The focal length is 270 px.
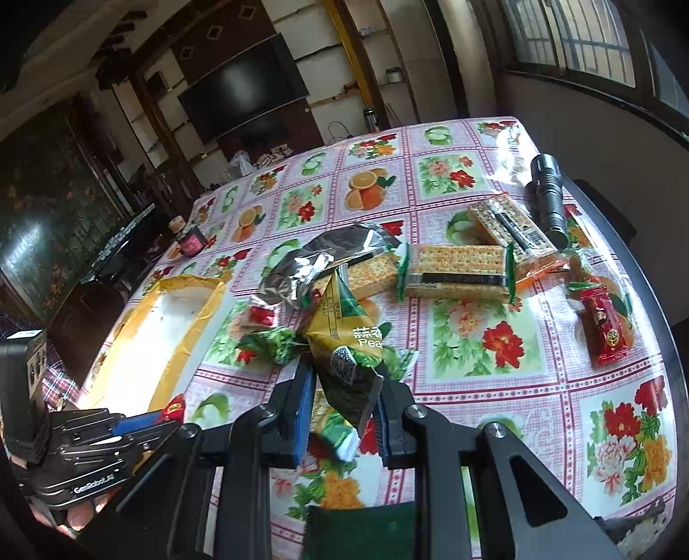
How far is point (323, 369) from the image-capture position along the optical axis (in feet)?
0.364

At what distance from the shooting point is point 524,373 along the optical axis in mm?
154

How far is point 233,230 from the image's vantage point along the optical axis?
494 millimetres

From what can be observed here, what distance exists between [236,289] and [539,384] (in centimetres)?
36.1

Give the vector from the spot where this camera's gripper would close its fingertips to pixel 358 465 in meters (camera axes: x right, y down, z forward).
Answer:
(0.010, 0.084, 0.026)

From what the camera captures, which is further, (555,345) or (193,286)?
(193,286)

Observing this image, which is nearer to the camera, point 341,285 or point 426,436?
point 426,436

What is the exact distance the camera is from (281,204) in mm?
454

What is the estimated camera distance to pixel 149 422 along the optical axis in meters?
0.158

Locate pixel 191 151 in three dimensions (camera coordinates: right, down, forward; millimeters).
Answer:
(-1665, -1552, 2310)

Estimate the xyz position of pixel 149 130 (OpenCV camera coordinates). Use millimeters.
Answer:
(-2176, -1822, 1995)

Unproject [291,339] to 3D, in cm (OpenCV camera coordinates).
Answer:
(-4.4, 4.2, 22.8)

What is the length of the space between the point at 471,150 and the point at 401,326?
1.019ft

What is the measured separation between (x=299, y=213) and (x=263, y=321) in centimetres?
22.8

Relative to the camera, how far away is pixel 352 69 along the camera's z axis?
1586mm

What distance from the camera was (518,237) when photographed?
0.214 metres

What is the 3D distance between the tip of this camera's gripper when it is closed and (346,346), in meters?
0.027

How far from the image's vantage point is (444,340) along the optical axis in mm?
200

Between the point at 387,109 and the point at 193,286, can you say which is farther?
the point at 387,109

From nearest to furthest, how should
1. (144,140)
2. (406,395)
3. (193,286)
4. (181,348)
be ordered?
(406,395), (181,348), (193,286), (144,140)

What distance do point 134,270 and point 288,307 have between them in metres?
2.062

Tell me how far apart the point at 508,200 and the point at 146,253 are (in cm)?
215.0

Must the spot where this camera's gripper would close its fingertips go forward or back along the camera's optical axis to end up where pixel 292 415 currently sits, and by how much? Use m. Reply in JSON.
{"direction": "back", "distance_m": 0.054}

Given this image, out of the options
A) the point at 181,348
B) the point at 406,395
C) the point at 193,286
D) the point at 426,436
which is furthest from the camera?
the point at 193,286

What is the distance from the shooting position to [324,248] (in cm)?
29.9

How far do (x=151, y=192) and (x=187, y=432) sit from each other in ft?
12.093

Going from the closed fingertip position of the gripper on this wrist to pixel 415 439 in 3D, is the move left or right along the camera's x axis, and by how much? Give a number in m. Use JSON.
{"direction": "right", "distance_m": 0.021}
